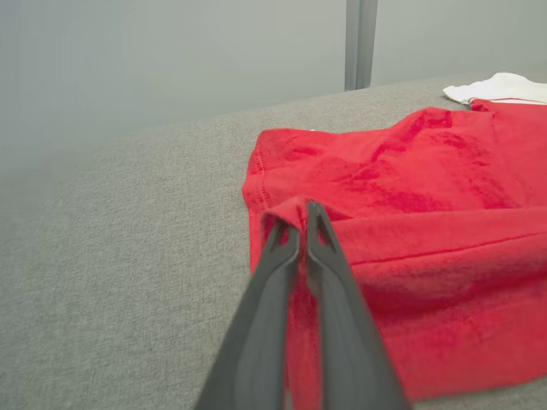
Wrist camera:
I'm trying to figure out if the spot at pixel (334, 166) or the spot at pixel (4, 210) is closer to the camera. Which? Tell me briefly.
The spot at pixel (334, 166), it seems.
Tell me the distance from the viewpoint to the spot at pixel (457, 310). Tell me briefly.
It's roughly 13.7 centimetres from the lens.
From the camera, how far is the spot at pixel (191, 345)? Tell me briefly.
15.8 centimetres, roughly.
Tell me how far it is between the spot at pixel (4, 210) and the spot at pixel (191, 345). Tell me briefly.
Best guess: 27.2 centimetres.
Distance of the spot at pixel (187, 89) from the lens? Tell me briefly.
Estimated at 62.4 centimetres.
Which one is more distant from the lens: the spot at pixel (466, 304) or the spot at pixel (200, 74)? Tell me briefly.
The spot at pixel (200, 74) is further away.
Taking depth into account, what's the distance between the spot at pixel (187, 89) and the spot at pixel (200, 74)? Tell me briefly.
My estimate is 4.4 centimetres.
